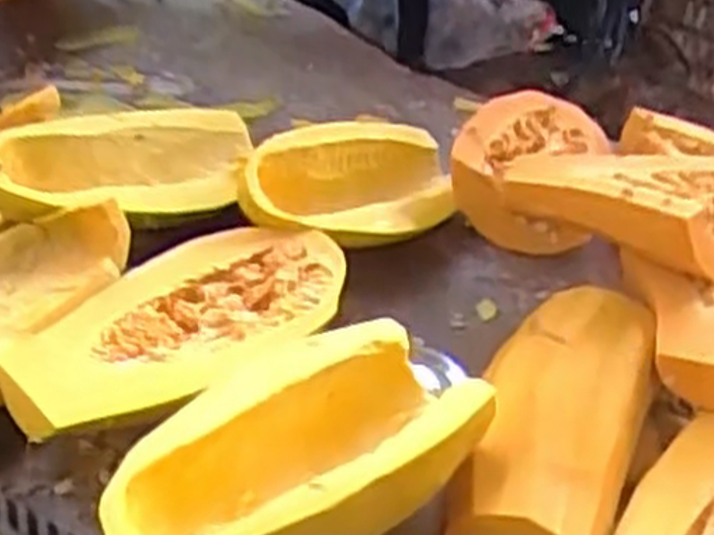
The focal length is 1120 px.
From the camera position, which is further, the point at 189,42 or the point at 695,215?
the point at 189,42

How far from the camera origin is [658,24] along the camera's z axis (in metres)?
1.41

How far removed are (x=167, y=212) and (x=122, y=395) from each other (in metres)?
0.19

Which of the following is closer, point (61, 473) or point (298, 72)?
point (61, 473)

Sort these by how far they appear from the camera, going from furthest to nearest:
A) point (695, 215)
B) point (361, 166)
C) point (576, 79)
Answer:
point (576, 79)
point (361, 166)
point (695, 215)

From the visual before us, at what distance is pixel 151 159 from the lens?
81.1cm

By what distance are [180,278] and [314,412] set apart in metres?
0.14

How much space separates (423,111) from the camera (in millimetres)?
970

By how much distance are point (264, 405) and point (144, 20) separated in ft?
1.73

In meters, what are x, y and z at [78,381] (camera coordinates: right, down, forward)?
(-0.159, 0.065, 0.627)

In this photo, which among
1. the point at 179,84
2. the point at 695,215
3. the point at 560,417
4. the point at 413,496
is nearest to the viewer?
the point at 413,496

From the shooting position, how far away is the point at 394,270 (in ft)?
2.70

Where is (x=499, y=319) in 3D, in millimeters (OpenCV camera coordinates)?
(100, 37, 807)

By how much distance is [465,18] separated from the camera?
120.4 cm

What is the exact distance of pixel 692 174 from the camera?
79.9 cm

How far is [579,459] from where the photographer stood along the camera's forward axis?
62.1 centimetres

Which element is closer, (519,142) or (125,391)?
(125,391)

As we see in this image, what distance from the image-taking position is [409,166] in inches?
33.54

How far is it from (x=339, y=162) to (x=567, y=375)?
24.3cm

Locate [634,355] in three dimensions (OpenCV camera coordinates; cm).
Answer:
(16.4, 5.3, 68.8)

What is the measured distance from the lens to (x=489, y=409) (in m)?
0.62

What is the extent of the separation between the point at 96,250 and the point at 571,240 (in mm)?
338

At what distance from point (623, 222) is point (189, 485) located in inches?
13.72
